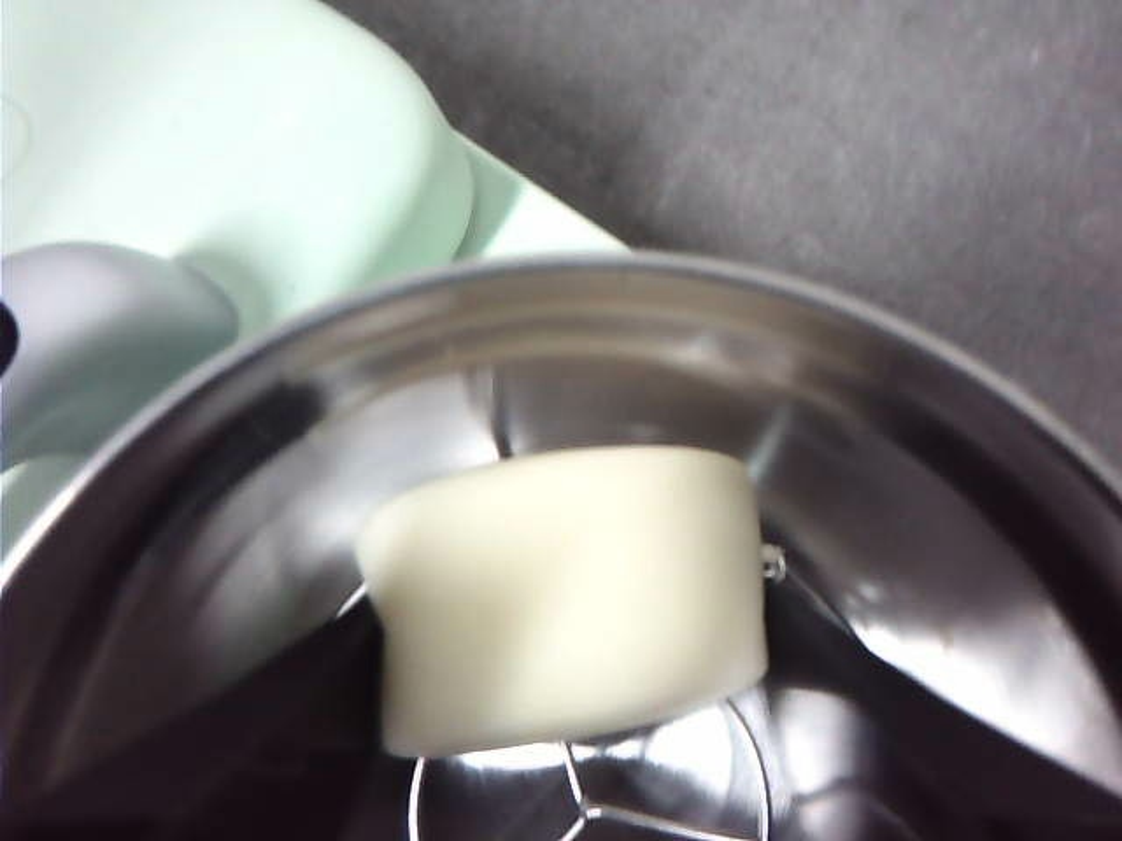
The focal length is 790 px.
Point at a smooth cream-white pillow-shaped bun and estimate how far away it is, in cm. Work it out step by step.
Pixel: (570, 594)
Edges: (553, 453), (593, 737)
Apparent span = sqrt((593 - 553)^2 + (737 - 453)^2) = 287 px
Real span: about 3.4 cm
Distance from the camera = focal length * real span / apparent span = 790 * 3.4 / 287 = 9.4 cm
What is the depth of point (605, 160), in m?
0.24
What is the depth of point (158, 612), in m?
0.10
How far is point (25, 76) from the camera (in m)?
0.16
